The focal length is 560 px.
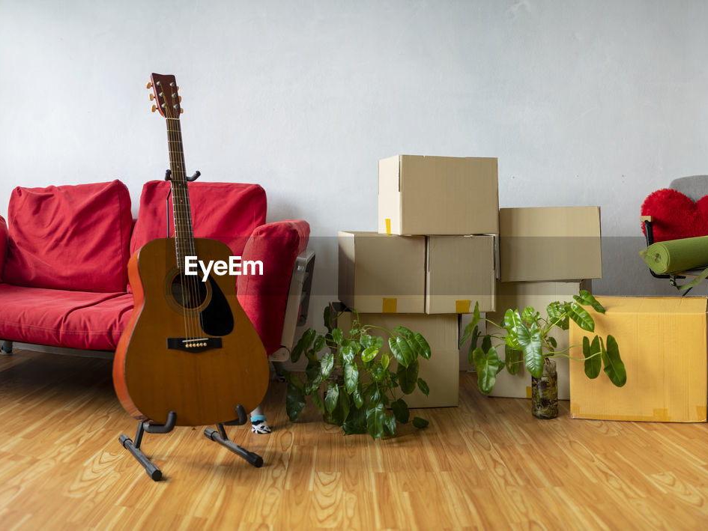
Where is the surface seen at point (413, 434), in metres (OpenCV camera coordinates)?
(0.20, 0.56, 1.87)

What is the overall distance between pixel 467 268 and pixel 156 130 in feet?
5.60

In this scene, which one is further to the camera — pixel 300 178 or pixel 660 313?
pixel 300 178

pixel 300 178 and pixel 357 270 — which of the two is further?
pixel 300 178

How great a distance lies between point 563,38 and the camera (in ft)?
9.13

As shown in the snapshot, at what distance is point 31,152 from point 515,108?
2494mm

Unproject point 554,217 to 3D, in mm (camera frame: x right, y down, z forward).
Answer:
(771, -186, 2234)

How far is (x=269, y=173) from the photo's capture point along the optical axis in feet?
8.94

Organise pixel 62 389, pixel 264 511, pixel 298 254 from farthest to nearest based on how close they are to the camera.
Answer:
pixel 62 389
pixel 298 254
pixel 264 511

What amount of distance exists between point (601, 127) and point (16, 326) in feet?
9.02

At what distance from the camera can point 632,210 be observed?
113 inches

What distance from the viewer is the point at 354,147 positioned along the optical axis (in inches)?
107

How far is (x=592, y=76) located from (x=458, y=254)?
137 cm

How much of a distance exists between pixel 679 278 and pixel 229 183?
84.9 inches

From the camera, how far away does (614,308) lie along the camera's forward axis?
206 cm

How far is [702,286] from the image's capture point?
2.99 meters

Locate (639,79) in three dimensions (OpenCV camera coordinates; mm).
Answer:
(1384, -907, 2841)

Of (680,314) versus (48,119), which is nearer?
(680,314)

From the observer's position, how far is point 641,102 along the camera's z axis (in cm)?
285

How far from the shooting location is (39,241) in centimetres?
252

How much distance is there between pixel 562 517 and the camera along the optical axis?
1.33 meters

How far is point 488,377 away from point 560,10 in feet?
6.22

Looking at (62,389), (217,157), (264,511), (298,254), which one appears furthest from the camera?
(217,157)
